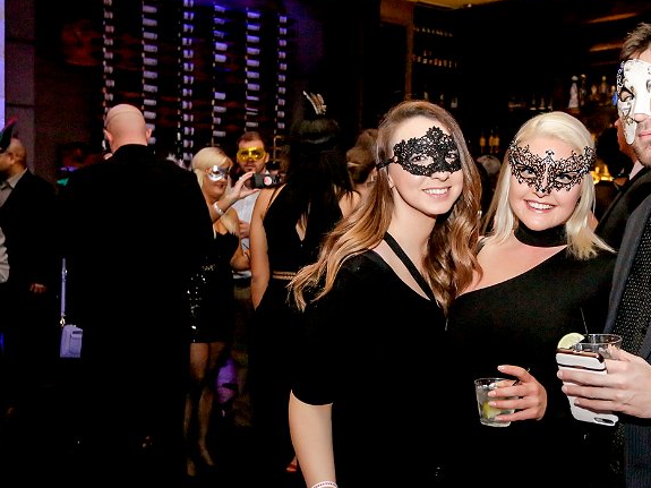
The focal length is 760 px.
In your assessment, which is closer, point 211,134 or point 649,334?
point 649,334

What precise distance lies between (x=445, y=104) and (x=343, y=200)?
20.4 ft

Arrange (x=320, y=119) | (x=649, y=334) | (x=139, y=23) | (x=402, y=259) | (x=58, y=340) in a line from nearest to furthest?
(x=649, y=334), (x=402, y=259), (x=320, y=119), (x=58, y=340), (x=139, y=23)

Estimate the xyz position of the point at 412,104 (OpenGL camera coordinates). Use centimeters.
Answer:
(23, 37, -200)

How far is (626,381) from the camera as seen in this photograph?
1.35 metres

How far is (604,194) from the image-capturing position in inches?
187

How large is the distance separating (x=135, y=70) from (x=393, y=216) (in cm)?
619

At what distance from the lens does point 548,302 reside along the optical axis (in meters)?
1.96

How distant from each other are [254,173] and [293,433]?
260cm

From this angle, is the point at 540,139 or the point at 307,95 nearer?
the point at 540,139

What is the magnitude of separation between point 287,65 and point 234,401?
15.2 ft

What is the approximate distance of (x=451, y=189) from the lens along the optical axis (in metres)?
1.91

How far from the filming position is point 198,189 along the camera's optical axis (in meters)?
3.58

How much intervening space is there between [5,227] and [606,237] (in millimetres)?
3697

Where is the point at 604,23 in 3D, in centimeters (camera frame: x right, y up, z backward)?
(296, 235, -780)

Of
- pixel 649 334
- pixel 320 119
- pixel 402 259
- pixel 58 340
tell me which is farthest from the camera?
pixel 58 340

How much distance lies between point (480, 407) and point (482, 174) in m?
4.06

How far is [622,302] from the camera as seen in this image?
1.70m

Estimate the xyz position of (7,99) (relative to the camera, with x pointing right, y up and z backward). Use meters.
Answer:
(-2.80, 1.28, -7.05)

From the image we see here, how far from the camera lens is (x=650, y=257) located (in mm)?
1670

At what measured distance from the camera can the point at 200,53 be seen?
7878mm

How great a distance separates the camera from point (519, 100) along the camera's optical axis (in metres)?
8.98

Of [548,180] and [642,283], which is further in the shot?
[548,180]
